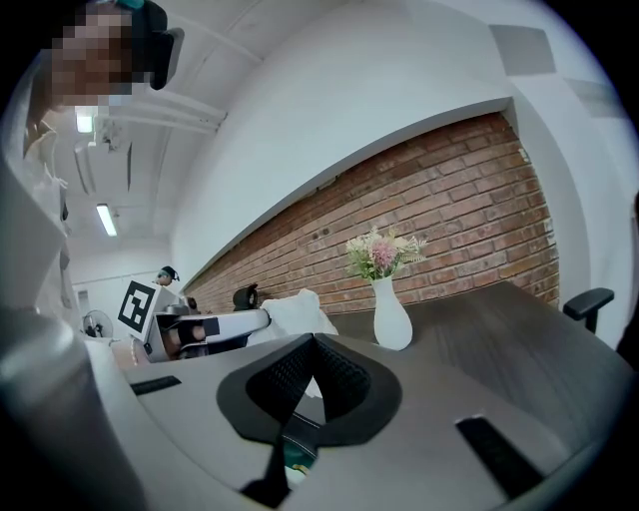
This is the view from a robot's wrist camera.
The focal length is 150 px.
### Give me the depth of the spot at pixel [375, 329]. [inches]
It's about 15.3 in away.

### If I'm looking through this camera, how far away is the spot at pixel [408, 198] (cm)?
It's 54.8 cm away.

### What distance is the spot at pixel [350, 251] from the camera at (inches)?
The camera is 14.7 in from the spot at pixel [350, 251].

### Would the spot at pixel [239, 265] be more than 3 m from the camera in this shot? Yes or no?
no

